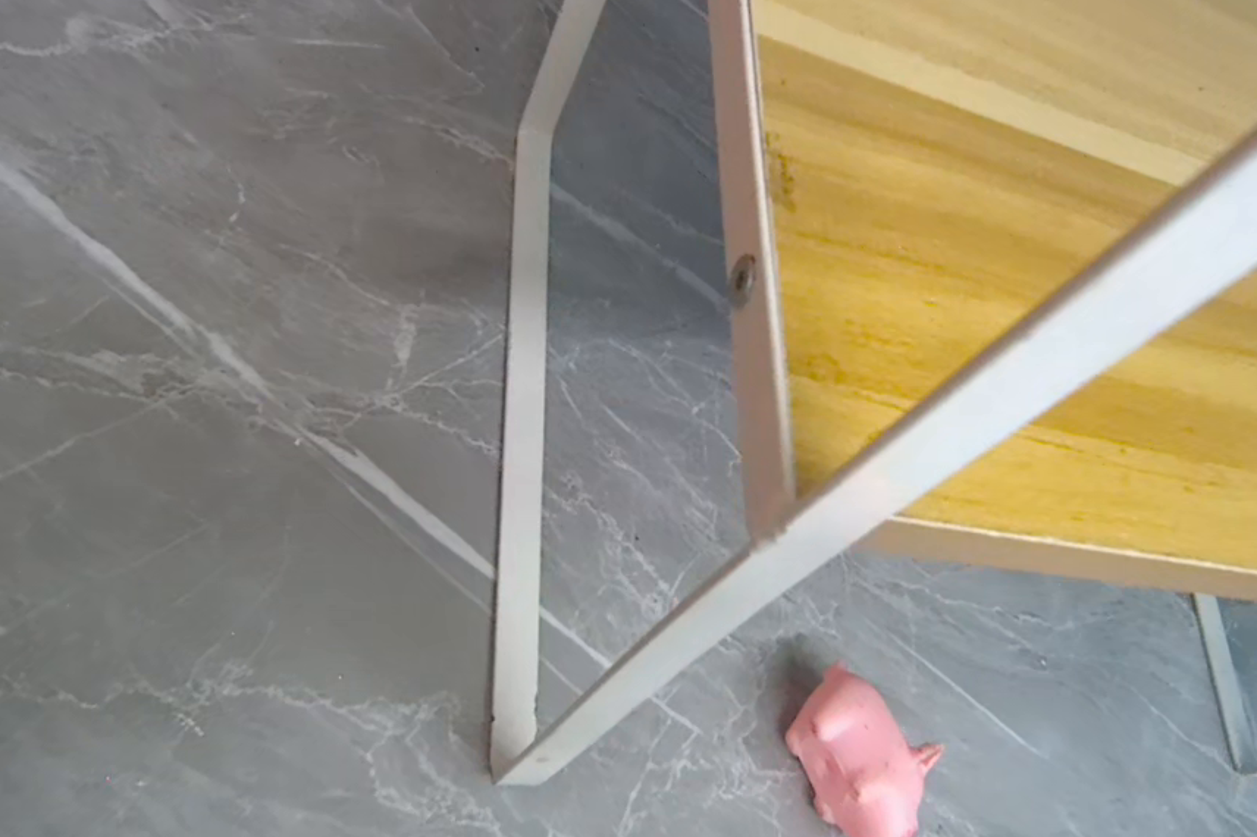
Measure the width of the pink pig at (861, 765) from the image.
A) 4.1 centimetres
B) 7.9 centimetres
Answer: A) 4.1 centimetres
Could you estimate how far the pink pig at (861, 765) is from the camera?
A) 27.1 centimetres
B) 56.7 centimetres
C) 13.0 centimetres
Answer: A) 27.1 centimetres
